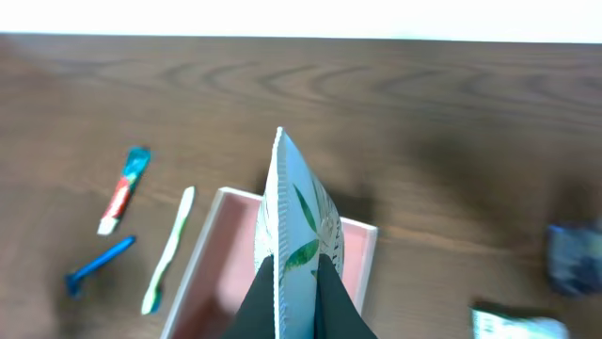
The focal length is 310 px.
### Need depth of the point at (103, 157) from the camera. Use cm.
54.0 centimeters

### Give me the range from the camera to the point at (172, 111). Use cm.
55.1 centimeters

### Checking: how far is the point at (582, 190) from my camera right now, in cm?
39.3 centimeters

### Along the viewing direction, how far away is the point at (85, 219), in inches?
19.7 inches

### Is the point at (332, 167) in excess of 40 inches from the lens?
No

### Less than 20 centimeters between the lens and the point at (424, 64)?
No

